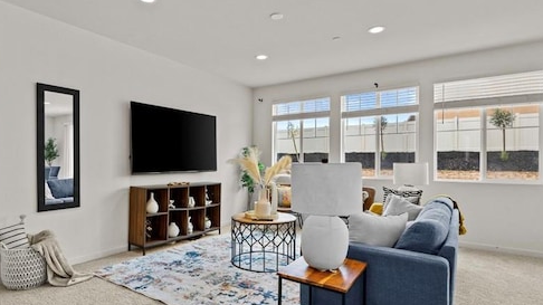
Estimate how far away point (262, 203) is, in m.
3.541
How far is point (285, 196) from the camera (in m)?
5.633
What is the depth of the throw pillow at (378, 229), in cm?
210.4
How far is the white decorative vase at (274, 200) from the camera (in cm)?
358.8
